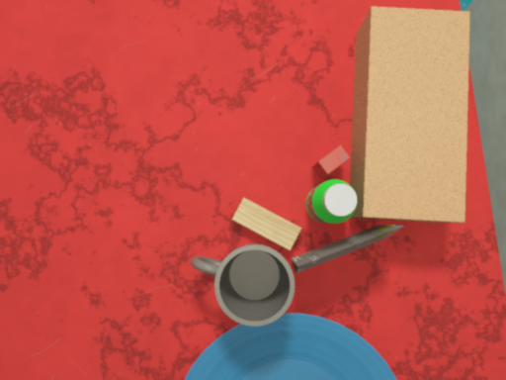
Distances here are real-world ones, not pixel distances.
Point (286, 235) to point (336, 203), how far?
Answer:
9.6cm.
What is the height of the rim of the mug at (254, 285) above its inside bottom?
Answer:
9.0cm.
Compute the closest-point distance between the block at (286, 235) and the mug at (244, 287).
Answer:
0.9cm.
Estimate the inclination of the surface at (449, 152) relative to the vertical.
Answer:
90°.
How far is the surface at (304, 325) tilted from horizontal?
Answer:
20°.
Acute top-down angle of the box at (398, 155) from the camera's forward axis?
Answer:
4°.
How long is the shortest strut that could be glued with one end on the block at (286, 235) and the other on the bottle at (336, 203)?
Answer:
1.8cm.
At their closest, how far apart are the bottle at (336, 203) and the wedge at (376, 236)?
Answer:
2.2cm.
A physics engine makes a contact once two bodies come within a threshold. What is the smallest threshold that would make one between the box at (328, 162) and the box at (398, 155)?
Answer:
1.1cm.
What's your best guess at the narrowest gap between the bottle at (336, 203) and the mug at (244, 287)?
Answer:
5.4cm.
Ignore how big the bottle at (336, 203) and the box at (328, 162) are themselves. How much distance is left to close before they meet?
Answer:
0.7cm.
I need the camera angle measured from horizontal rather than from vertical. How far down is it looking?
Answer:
86°.
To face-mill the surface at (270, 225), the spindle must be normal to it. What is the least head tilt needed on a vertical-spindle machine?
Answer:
0°.
